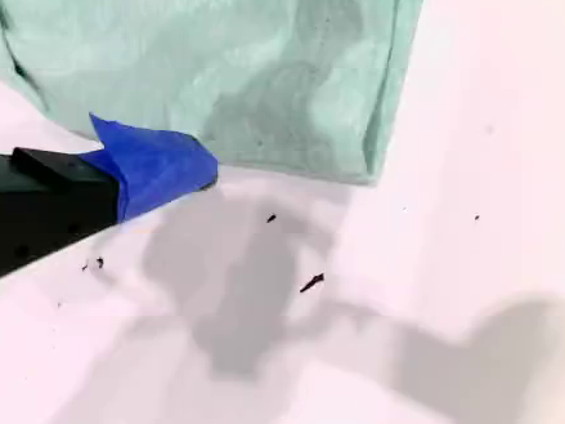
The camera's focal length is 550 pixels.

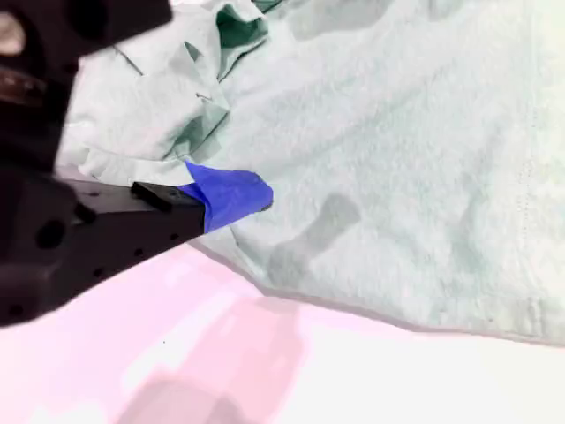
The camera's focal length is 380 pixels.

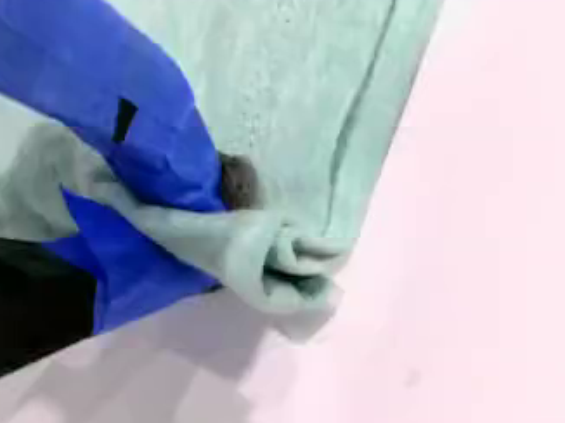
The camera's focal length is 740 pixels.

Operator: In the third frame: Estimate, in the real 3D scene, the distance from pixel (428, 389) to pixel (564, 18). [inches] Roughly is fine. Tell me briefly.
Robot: Around 2 inches, point to point.
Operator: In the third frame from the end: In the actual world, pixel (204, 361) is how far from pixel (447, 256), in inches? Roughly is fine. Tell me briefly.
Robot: They're about 3 inches apart.
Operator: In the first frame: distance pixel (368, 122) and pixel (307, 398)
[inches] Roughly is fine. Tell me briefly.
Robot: About 3 inches, straight-line.
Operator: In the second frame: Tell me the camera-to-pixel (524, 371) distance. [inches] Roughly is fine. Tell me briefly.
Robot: Estimated at 4 inches.
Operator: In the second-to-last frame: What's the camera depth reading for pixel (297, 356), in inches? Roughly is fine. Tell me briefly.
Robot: Roughly 5 inches from the viewpoint.
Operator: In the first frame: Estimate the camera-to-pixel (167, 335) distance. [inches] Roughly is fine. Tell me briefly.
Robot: Its depth is about 6 inches.
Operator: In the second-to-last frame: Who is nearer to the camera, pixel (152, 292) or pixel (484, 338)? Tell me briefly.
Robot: Pixel (484, 338), by the look of it.
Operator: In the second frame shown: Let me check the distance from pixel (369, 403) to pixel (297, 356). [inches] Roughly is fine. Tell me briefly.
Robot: 1 inch
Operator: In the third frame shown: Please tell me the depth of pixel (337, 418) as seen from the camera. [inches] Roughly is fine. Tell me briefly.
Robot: I'd say 4 inches.
